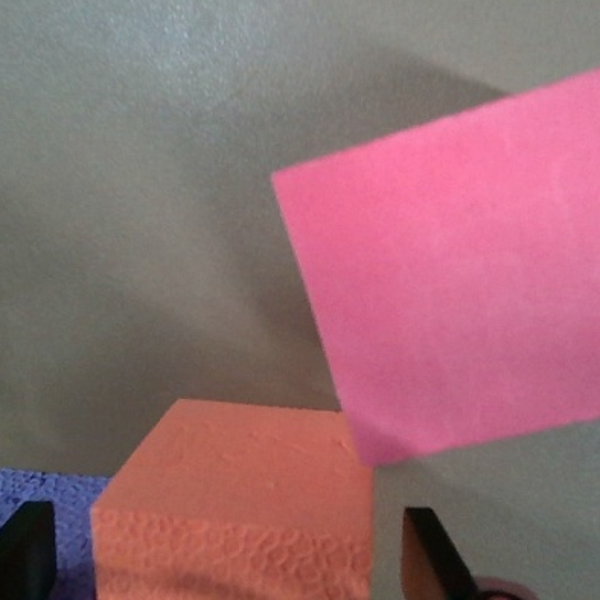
Measure how far the orange foam cube located at (x=230, y=552) is from the gripper's fingertips. Answer in meters.

Around 0.045 m.

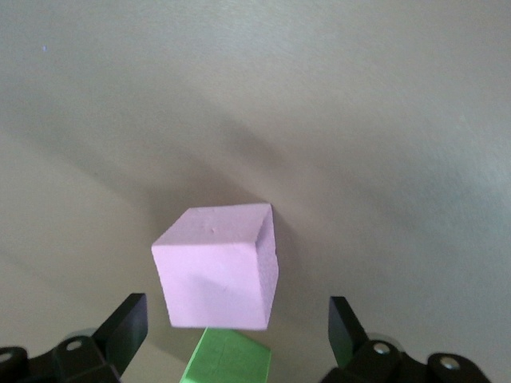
Measure how far the green cube located at (x=227, y=359) is from the gripper's fingertips. Answer in meters.

Around 0.103 m.

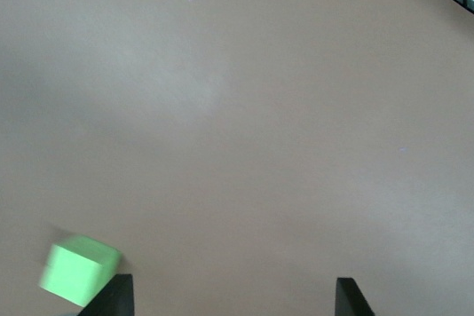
Measure how far the small light green cube located at (x=76, y=268) is from the gripper's fingertips. Answer in meters.

Around 0.344 m.

